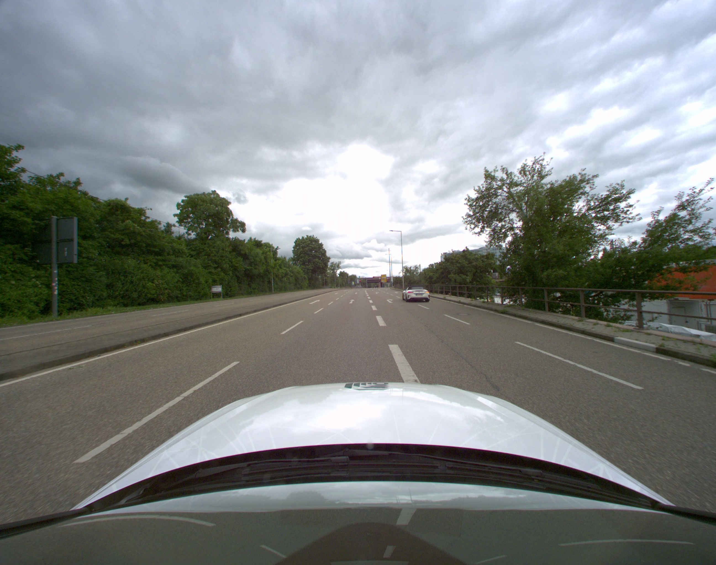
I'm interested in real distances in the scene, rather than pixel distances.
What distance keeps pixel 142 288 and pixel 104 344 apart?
16492 millimetres

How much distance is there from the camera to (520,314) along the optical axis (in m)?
11.2

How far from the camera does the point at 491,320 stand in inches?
410

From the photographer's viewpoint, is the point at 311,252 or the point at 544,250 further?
the point at 311,252

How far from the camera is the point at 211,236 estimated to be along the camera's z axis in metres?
31.3

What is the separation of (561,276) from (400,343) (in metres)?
8.66

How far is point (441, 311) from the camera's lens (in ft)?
46.1

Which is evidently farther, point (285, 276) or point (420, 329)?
point (285, 276)

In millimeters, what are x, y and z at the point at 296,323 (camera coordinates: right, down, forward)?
(-2692, 1689, 10862)

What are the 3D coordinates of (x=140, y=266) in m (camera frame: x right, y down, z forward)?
(-16.64, -1.03, 20.02)

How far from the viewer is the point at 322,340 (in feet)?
24.2

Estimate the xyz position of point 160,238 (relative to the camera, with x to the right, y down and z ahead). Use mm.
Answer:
(-18793, -3926, 24873)

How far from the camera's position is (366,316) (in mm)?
12621

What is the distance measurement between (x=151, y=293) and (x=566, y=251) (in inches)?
1045

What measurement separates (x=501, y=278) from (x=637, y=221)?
22.5 feet

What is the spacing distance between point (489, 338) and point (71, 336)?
12.7 meters

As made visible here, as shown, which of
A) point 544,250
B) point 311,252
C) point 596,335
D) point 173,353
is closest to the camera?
point 173,353

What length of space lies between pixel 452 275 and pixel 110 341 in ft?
89.6

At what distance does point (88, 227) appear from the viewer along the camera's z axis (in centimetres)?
1739

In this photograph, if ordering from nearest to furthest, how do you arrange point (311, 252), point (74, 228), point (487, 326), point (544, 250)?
point (487, 326) → point (544, 250) → point (74, 228) → point (311, 252)

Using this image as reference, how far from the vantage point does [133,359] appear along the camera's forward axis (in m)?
5.78

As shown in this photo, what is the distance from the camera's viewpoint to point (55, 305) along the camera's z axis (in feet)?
44.8
